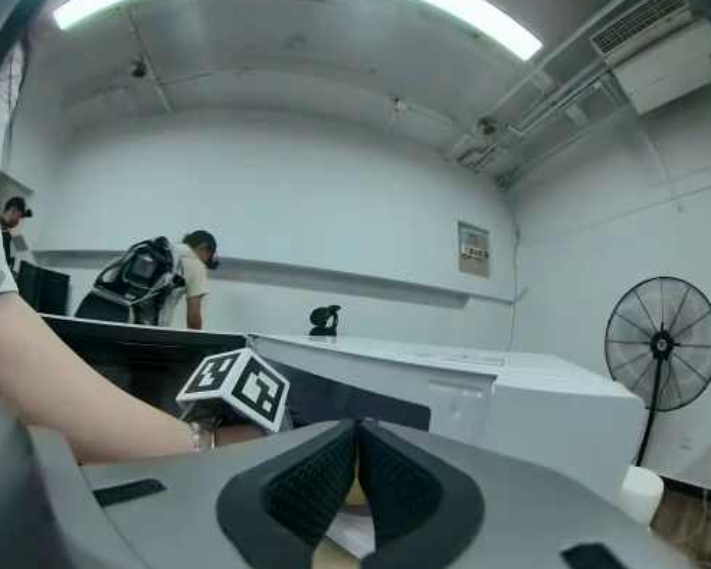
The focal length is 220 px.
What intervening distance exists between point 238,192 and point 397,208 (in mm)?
1478

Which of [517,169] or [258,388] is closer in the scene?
[258,388]

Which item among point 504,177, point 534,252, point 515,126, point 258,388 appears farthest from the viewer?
point 504,177

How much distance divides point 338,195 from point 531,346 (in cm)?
261.5

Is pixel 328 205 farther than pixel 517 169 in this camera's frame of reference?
No

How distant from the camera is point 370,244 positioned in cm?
195.4

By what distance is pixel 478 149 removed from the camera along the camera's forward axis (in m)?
2.169

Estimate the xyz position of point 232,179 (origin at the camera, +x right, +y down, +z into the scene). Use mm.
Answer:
(-1092, -955, 1722)

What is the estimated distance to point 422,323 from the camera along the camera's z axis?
2.107 m

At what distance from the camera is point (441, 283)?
2097 millimetres

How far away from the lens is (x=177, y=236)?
1.545 metres

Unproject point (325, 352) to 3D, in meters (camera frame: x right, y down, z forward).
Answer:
(-0.032, 0.071, 0.221)

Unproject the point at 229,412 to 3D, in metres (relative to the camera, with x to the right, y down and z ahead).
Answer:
(-0.132, 0.130, 0.185)

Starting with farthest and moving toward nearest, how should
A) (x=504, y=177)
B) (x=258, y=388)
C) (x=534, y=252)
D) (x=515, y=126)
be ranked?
(x=504, y=177), (x=534, y=252), (x=515, y=126), (x=258, y=388)

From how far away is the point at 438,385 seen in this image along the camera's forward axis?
0.456 ft

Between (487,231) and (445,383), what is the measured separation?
278.8 cm

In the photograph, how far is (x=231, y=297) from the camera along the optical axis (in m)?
1.708

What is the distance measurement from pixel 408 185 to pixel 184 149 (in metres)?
2.269

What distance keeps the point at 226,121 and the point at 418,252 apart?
2365mm

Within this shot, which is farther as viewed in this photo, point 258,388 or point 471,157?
point 471,157

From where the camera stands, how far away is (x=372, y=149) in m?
2.112

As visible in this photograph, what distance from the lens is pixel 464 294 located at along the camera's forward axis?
7.464 ft

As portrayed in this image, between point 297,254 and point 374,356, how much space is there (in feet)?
5.594
